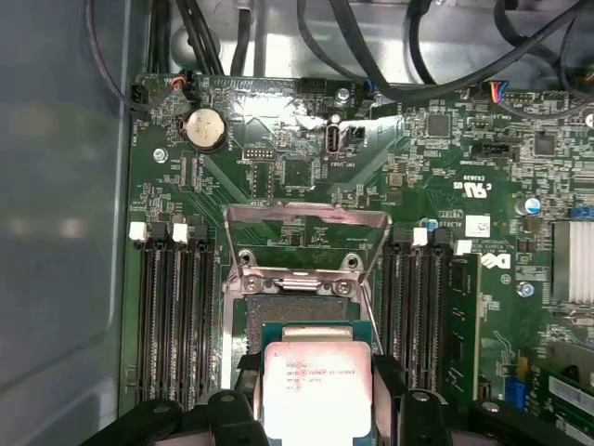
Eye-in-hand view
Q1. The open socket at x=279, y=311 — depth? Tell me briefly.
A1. Maybe 18.9 centimeters.

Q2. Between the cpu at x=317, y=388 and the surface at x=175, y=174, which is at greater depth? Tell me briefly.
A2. The surface at x=175, y=174.

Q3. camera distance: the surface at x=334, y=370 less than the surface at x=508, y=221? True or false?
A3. True.

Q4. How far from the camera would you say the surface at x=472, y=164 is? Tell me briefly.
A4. I'd estimate 19.6 centimeters.

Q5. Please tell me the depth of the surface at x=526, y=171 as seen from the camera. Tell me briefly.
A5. It's 19.7 centimeters away.

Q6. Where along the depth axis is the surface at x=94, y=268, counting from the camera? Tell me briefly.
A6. Looks like 16.8 centimeters.

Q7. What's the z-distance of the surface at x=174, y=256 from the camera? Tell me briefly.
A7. 18.8 centimeters.

